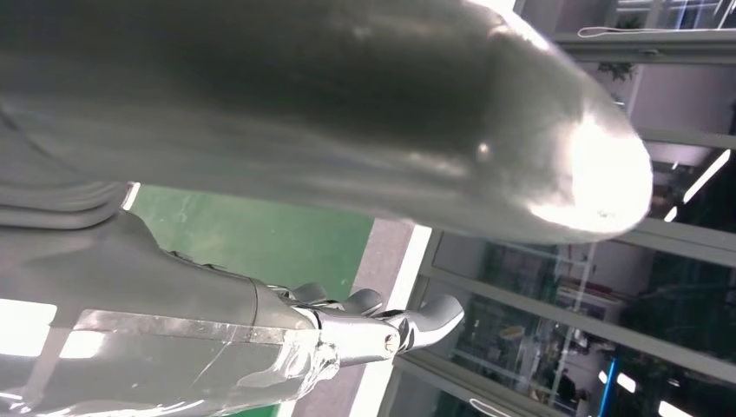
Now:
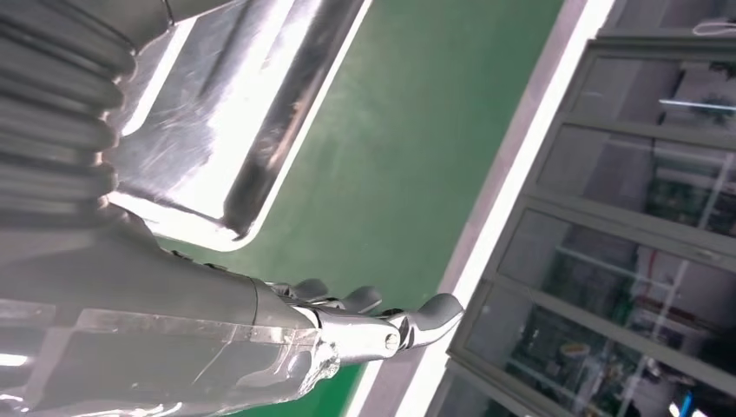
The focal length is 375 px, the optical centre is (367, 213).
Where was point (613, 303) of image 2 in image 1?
[540, 285]
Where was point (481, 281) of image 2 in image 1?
[418, 276]
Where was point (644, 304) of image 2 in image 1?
[566, 283]
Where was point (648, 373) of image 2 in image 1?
[575, 344]
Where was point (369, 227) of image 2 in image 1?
[277, 214]
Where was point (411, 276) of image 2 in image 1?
[330, 263]
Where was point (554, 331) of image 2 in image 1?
[493, 318]
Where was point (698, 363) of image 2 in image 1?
[614, 329]
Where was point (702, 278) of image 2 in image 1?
[611, 253]
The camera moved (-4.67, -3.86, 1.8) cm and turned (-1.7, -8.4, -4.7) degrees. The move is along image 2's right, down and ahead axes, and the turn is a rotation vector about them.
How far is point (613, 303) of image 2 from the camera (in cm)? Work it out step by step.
Match in image 1: (540, 285)
Lens distortion: small
With the camera's turn undone = (540, 285) rotated by (1.7, 8.4, 4.7) degrees = (604, 296)
Parallax in x = 604 - 613 = -9 px, too small to triangulate
Depth ~ 238.6 cm
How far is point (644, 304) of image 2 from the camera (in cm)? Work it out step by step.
Match in image 1: (566, 283)
Lens distortion: small
With the camera's turn undone = (566, 283) rotated by (1.7, 8.4, 4.7) degrees = (635, 297)
Parallax in x = 635 - 644 = -9 px, too small to triangulate
Depth ~ 230.9 cm
